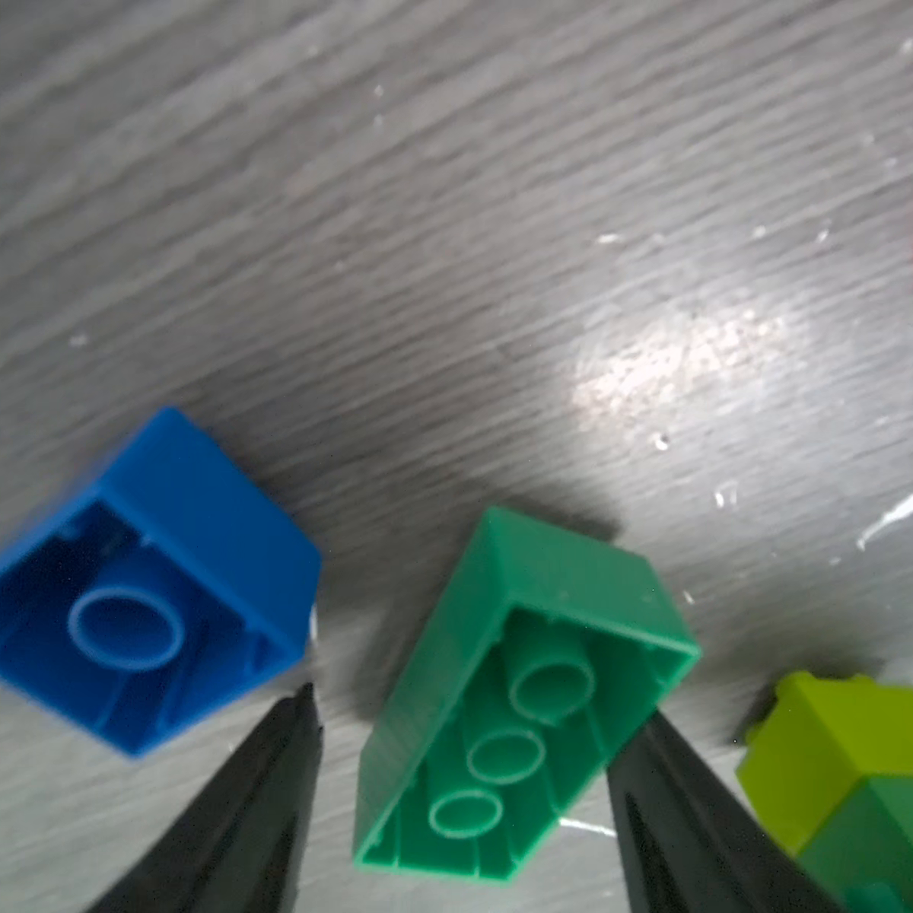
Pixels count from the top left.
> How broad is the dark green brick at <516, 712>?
0.035 m
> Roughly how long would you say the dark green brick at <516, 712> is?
0.064 m
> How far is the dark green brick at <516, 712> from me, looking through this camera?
0.077 m
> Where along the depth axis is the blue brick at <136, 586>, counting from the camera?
0.060 m
